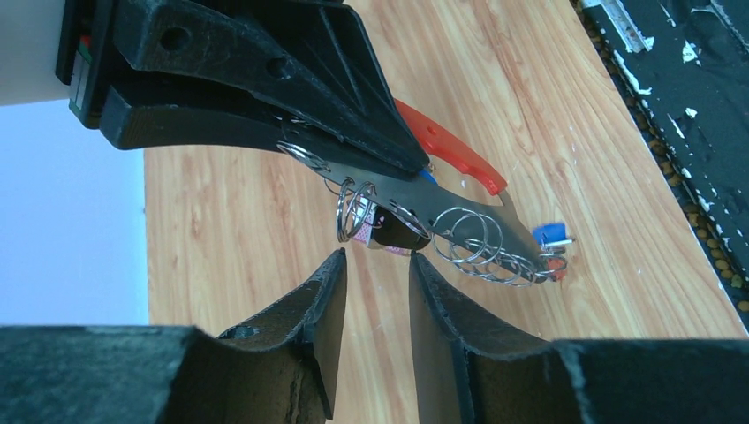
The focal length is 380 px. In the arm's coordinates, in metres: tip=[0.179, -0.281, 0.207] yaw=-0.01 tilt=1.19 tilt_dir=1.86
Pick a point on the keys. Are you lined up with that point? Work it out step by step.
Keys: at (549, 233)
Spot straight below the gripper: (522, 277)
Gap right in the picture ≈ 0.025 m
Gap up in the picture ≈ 0.033 m
Picture right, in the arm's axes = (cos(yaw), sin(yaw)) = (cos(-0.01), sin(-0.01)) = (1.000, -0.010)
Picture up, in the arm's axes = (-sin(yaw), cos(yaw)) = (0.010, 1.000)
Move = gap right × picture right + gap up × picture up = 0.025 × (1.000, -0.010) + 0.033 × (0.010, 1.000) = (0.025, 0.033) m
Goal = tip + move = (0.179, -0.281) + (0.025, 0.033) = (0.204, -0.248) m
Length of the move = √(0.025² + 0.033²) = 0.041 m
Lined up (within 0.02 m)? 0.041 ≥ 0.02, so no
